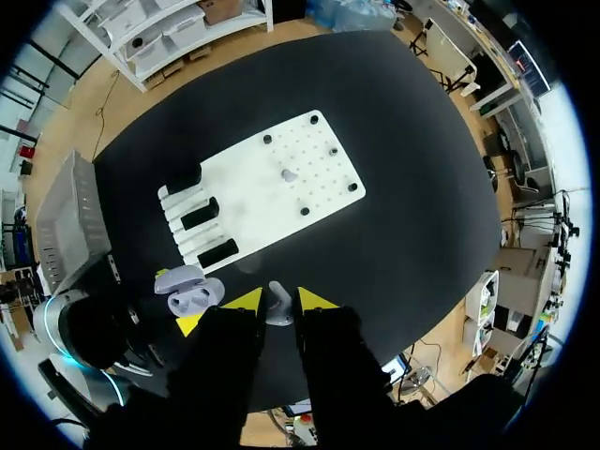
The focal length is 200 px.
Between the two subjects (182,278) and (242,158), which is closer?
(182,278)

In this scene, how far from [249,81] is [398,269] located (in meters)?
0.416

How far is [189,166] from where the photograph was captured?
244 millimetres

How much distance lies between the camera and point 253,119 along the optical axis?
0.285 meters

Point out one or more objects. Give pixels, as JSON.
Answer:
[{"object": "earbud", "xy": [278, 309]}]

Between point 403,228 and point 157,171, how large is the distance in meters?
0.426

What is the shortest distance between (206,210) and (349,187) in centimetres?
20.4

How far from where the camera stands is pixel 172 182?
25.1 centimetres

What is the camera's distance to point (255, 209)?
0.278 m

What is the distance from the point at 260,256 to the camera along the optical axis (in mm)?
282

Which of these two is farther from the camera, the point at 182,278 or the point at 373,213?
the point at 373,213

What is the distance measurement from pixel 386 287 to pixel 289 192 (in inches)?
8.70

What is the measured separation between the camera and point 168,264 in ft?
0.909

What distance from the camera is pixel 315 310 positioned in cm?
8.4

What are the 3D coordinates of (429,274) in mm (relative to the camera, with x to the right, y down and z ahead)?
(262, 102, 288)

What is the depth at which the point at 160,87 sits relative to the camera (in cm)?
103.0

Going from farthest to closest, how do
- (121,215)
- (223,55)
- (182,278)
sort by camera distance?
(223,55), (121,215), (182,278)

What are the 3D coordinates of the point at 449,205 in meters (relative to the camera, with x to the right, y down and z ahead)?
(0.315, -0.026, 0.292)
